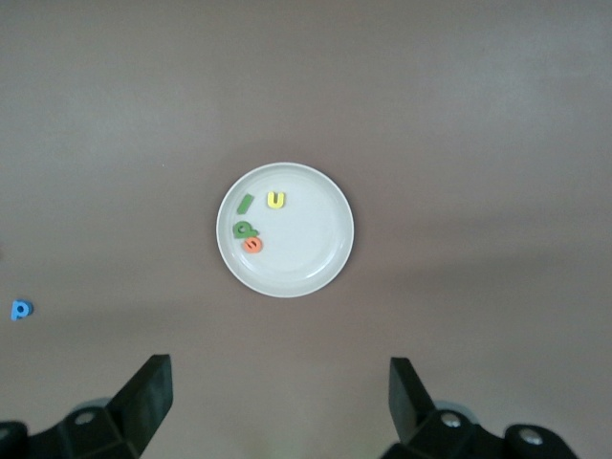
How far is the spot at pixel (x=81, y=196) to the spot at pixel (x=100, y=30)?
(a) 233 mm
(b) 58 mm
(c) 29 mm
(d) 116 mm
a
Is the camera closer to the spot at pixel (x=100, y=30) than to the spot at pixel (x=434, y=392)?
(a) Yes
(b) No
a
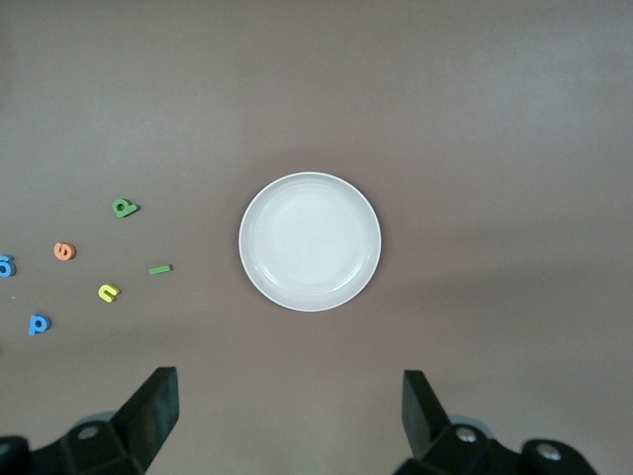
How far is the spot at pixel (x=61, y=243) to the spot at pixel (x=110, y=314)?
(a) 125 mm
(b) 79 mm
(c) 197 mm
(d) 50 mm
a
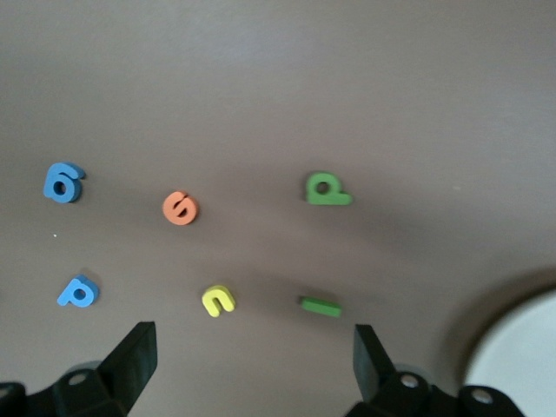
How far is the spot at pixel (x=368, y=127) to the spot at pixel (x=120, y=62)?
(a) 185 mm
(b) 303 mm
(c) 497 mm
a
